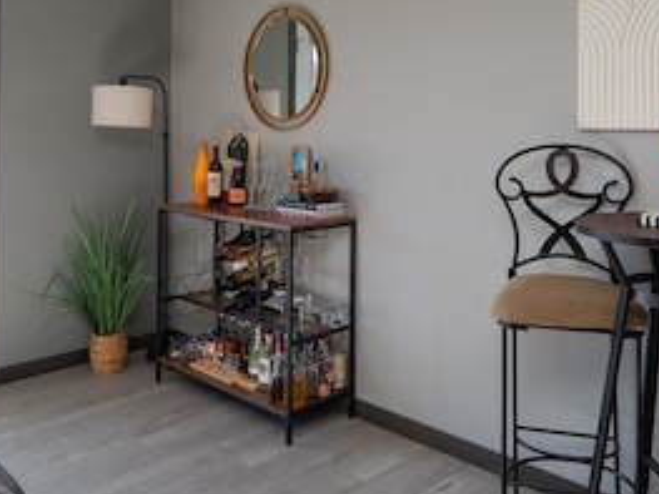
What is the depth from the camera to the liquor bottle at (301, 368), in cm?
328.3
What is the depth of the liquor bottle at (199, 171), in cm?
383.6
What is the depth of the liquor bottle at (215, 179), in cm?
382.9
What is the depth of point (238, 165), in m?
3.809
